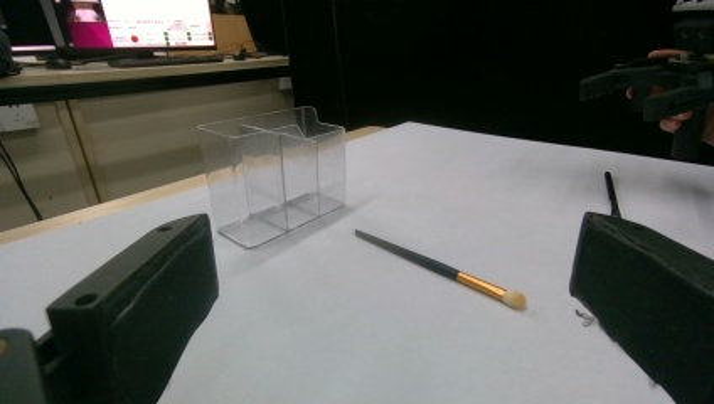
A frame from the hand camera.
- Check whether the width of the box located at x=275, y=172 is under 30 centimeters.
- yes
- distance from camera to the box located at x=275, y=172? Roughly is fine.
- 31 centimeters
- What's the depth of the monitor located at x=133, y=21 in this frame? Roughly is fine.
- 153 centimeters
